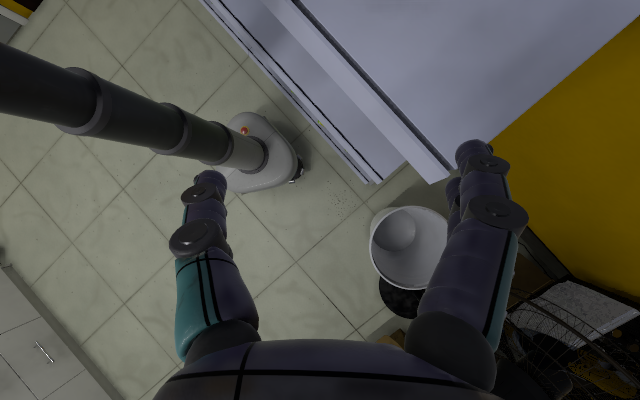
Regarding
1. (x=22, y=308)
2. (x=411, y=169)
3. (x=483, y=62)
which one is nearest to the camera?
(x=483, y=62)

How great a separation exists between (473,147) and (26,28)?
267.9 cm

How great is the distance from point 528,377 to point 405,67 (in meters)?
0.799

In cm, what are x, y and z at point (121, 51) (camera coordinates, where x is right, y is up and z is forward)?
(-123.7, 92.6, 148.7)

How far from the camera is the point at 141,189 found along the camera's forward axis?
1.532 metres

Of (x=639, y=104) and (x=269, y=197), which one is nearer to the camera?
(x=639, y=104)

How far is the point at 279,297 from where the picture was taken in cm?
147.8

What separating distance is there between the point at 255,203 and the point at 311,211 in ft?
1.142

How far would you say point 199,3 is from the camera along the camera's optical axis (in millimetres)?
1414

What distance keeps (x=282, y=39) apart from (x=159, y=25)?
48.10 inches

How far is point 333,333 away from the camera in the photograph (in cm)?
145.5

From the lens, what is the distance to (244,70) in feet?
4.628

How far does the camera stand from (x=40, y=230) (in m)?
1.634

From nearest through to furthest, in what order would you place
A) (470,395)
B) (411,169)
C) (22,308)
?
(470,395), (411,169), (22,308)

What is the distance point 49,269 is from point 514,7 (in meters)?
2.588

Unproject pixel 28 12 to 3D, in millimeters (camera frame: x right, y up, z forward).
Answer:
(-1861, 1197, 1523)

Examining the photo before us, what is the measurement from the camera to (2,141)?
1.621 metres

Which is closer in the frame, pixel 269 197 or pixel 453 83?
pixel 453 83

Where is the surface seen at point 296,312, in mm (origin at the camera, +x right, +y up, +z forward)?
(-145, -694, 1472)

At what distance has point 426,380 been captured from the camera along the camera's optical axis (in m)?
0.029

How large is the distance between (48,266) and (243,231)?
143.4 centimetres

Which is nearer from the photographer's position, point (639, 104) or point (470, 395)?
point (470, 395)

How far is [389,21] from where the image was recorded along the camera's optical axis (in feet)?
0.860
